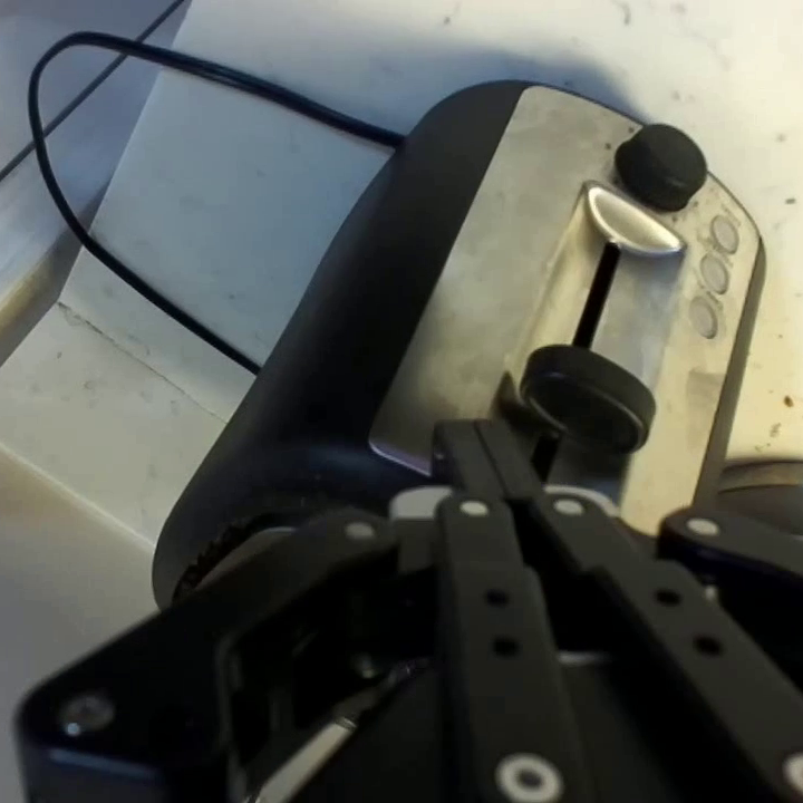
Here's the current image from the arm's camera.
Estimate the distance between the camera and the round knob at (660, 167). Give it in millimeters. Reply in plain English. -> Roughly 254 millimeters.
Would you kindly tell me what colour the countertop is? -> The countertop is whitish with small darker flecks.
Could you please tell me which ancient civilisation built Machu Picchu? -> The Inca civilisation
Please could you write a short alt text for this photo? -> A robot gripper reaches towards a countertop appliance with a lever, a dial and buttons.
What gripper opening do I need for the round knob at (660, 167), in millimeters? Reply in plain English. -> Around 27 millimeters across.
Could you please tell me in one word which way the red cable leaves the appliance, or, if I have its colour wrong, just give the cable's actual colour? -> Black
